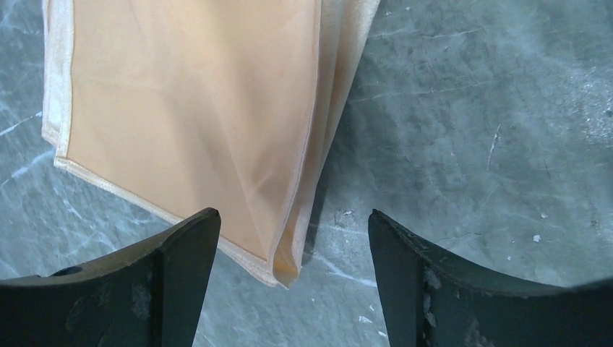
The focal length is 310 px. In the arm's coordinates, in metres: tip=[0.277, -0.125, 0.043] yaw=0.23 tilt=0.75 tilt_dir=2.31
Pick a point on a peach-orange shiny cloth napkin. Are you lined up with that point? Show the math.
Peach-orange shiny cloth napkin: pixel (196, 86)
Where the gripper would land if lowered straight down: (318, 193)
Error right in the image ≈ -0.084 m
Error up in the image ≈ 0.059 m
Image right, in the arm's axes = (cos(yaw), sin(yaw)) = (cos(0.23), sin(0.23)) = (0.974, 0.228)
Image up, in the arm's axes = (-sin(yaw), cos(yaw)) = (-0.228, 0.974)
Move = error right × image right + error up × image up = -0.084 × (0.974, 0.228) + 0.059 × (-0.228, 0.974) = (-0.095, 0.038) m
Goal = tip + move = (0.277, -0.125) + (-0.095, 0.038) = (0.182, -0.087) m
Length of the move = √((-0.095)² + 0.038²) = 0.102 m
Lined up (within 0.02 m)? 0.102 ≥ 0.02, so no
